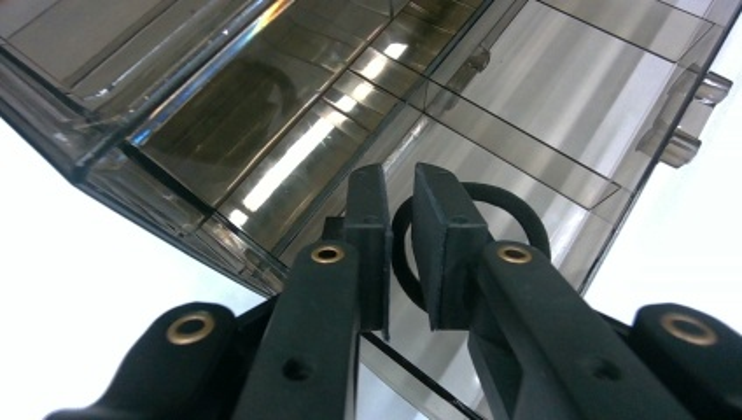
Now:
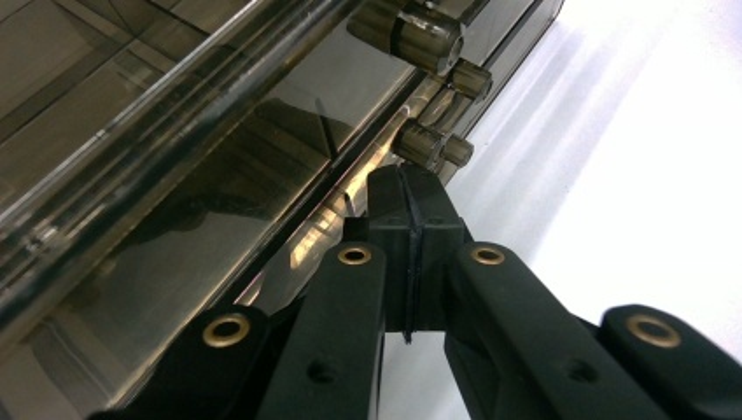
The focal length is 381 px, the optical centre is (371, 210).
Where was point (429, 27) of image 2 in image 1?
out of view
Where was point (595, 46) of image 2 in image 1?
out of view
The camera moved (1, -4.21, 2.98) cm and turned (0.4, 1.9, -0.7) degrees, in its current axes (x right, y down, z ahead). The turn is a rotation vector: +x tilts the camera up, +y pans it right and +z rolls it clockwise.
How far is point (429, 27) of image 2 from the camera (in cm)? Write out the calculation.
Match in image 1: out of view, so can't triangulate
Estimated depth ≈ 6.6 cm
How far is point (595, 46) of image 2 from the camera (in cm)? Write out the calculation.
Match in image 1: out of view, so can't triangulate
Estimated depth ≈ 17.7 cm
